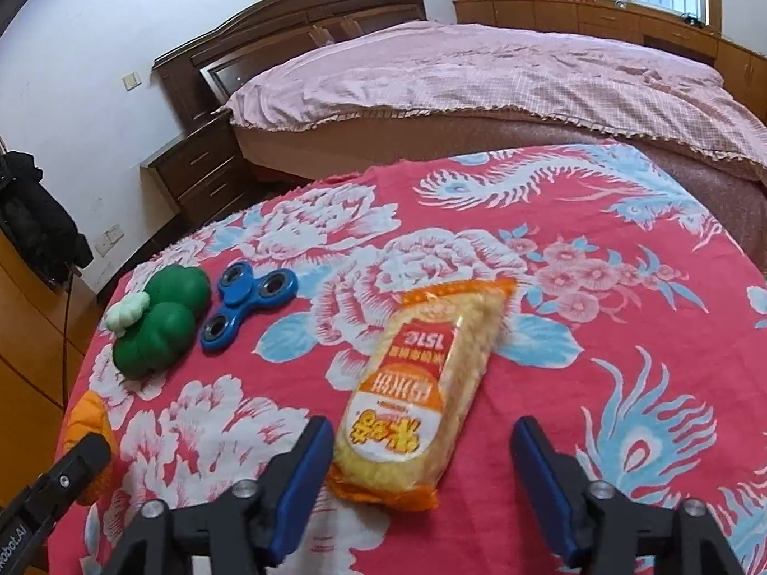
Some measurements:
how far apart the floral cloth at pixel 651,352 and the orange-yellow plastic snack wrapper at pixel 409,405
It's about 4.4 in.

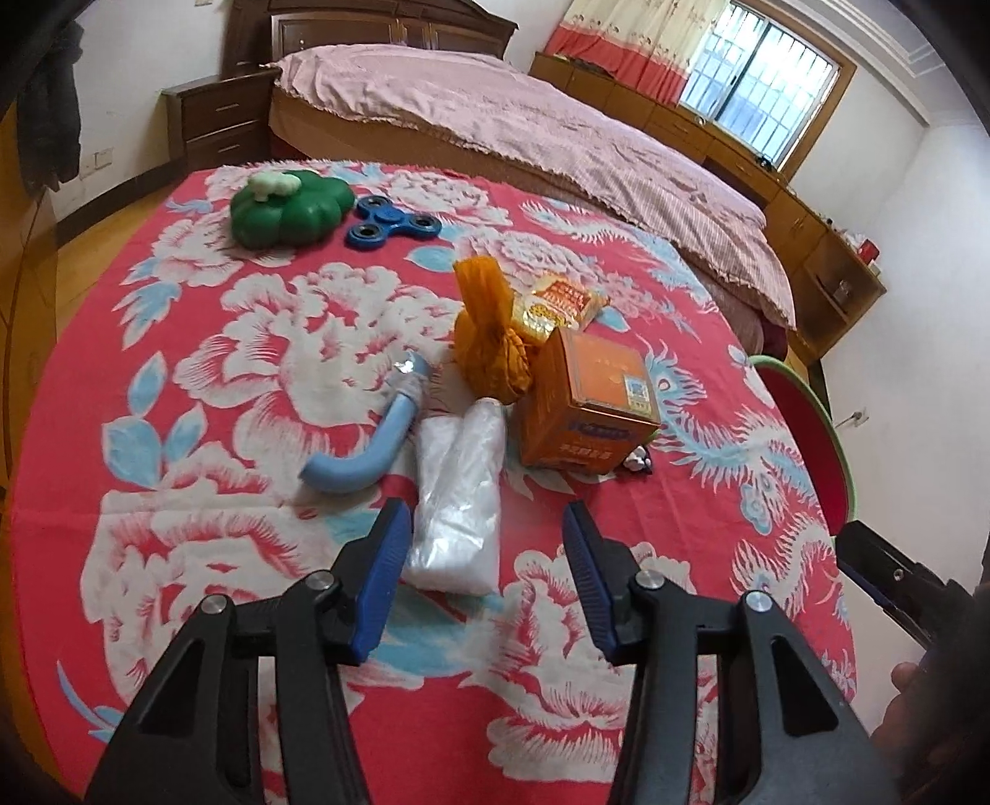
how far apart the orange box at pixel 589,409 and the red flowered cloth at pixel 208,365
It's about 7.0 in.

